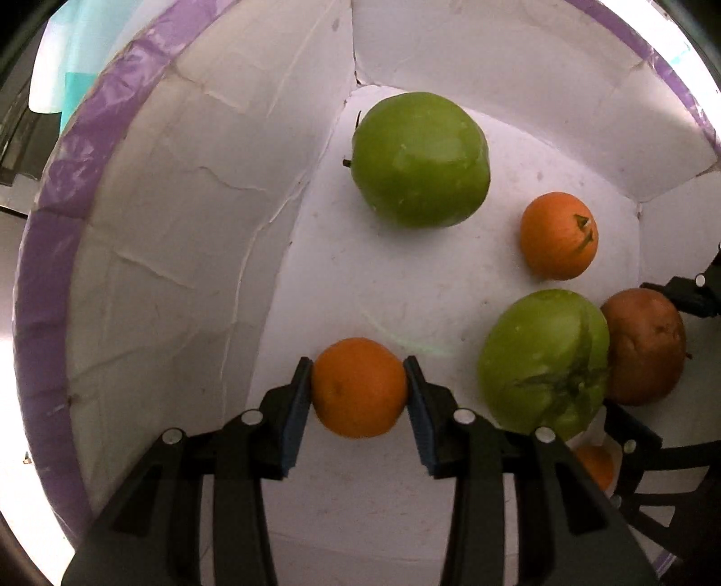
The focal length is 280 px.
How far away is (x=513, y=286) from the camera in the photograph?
5.00 inches

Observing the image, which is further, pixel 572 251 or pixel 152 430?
pixel 572 251

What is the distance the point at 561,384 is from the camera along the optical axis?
0.08 meters

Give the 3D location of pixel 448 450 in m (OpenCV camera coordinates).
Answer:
(0.023, 0.039, 0.062)

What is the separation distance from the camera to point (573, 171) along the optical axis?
129 millimetres

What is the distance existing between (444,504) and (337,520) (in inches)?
2.53

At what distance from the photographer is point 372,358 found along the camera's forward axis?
0.10 metres

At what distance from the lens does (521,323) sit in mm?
95

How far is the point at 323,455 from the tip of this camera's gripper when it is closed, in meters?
0.05

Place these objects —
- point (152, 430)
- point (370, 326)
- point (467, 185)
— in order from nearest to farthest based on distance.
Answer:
point (152, 430) → point (467, 185) → point (370, 326)

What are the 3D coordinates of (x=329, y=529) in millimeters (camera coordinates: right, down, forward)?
(-19, 141, 127)

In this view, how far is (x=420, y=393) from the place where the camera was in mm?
86

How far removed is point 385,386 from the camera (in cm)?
9.1

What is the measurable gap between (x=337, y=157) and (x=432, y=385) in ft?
0.39

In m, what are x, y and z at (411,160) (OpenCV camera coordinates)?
(0.017, -0.046, 0.082)

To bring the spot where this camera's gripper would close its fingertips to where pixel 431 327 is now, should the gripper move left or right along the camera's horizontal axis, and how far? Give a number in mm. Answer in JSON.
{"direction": "right", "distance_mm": 34}

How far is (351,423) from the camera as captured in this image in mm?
88

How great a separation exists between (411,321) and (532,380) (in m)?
0.06

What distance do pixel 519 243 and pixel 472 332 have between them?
55 mm

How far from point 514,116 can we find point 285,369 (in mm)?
200

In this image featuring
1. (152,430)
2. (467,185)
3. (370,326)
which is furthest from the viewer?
(370,326)

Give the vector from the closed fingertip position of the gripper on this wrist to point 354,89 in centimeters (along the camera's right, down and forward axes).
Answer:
(-0.3, -16.3, 0.3)

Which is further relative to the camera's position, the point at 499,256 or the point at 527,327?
the point at 499,256

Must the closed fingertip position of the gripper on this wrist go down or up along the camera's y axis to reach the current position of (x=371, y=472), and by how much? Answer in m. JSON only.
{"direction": "down", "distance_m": 0.058}

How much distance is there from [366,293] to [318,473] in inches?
4.00

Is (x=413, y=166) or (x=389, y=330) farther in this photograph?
(x=389, y=330)

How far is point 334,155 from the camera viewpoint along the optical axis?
0.438ft
